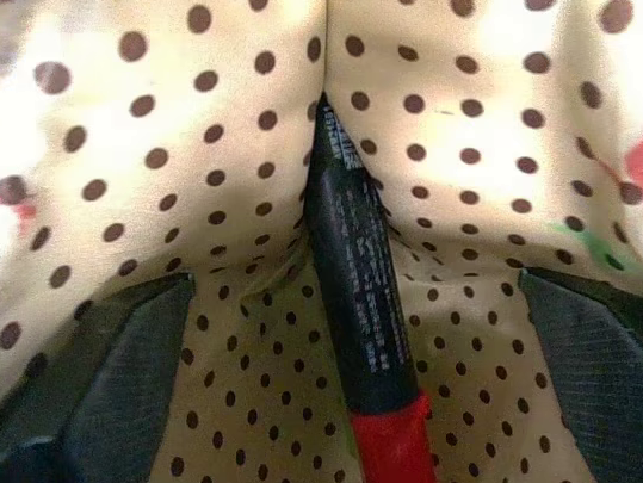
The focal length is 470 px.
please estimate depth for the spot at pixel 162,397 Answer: roughly 84 millimeters
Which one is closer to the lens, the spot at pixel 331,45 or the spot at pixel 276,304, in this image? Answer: the spot at pixel 331,45
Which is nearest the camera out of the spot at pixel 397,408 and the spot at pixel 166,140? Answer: the spot at pixel 166,140
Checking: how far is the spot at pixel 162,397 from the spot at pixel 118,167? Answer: roughly 41 millimeters
